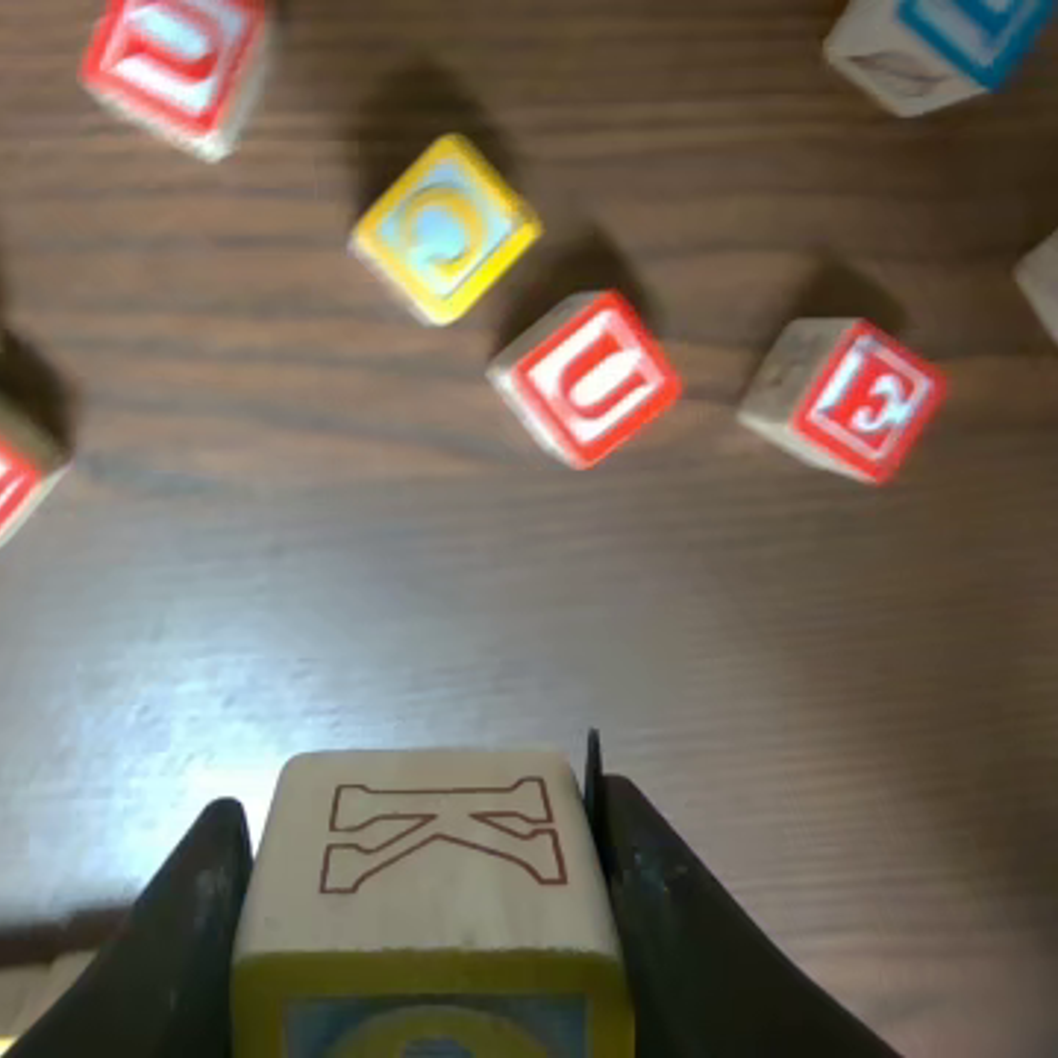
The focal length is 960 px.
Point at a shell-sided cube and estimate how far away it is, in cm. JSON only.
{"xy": [427, 941], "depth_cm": 7.0}
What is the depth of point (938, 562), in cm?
26.8
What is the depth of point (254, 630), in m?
0.26
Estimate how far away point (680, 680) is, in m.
0.27
